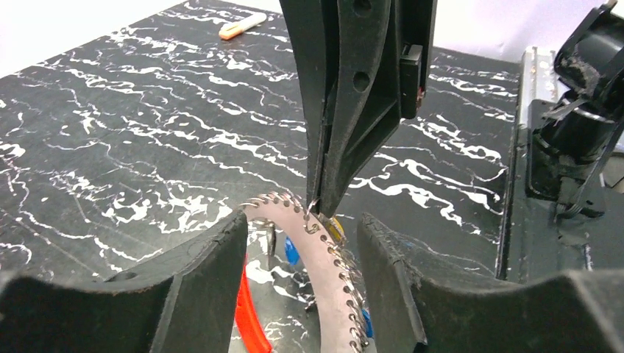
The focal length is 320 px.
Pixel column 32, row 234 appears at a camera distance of 28.7 cm.
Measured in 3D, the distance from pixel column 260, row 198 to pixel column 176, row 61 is 41.7 cm.
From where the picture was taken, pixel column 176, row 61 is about 52.2 cm away.
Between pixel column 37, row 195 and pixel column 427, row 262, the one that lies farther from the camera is pixel column 37, row 195.
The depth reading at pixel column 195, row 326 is 8.0 cm.
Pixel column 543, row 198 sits 32.8 cm from the camera.
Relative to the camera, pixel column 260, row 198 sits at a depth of 21.0 cm.
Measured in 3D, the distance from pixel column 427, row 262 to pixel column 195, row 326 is 6.3 cm.
